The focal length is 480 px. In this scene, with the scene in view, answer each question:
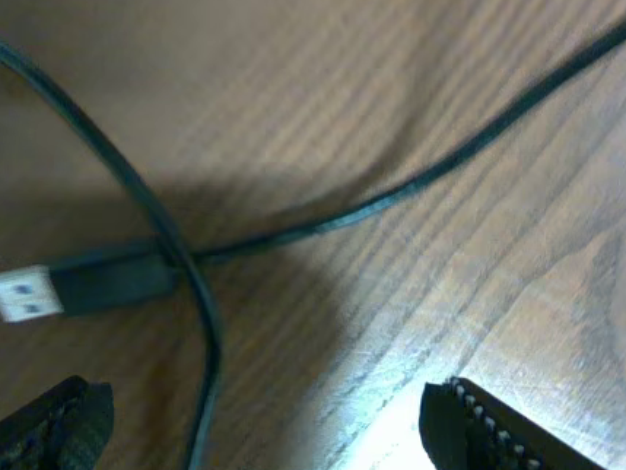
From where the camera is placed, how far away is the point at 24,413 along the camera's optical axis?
0.071m

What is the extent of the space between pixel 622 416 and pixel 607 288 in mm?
36

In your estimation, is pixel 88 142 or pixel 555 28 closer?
pixel 88 142

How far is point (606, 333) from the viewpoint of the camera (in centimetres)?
14.3

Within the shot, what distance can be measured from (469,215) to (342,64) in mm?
56

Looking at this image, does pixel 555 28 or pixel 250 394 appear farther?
pixel 555 28

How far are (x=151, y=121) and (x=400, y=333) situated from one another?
8.8 centimetres

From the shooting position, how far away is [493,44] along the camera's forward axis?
0.478ft

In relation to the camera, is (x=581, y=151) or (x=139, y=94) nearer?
(x=139, y=94)

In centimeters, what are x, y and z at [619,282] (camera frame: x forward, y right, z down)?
(14.5, 8.8, 1.4)

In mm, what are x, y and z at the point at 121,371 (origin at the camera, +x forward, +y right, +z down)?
(115, -48, 34)

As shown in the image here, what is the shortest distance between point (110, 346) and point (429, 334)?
8.4 centimetres

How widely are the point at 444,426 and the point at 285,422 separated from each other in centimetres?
4.1

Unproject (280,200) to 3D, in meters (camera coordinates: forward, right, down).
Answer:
(0.128, -0.009, -0.009)

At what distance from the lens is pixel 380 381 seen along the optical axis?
0.128 m

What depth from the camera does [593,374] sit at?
14.0cm

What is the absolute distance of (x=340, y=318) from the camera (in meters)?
0.127

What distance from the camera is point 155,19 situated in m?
0.126

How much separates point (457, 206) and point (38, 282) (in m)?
0.112

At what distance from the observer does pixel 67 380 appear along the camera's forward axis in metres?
0.084

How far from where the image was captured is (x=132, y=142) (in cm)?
12.1
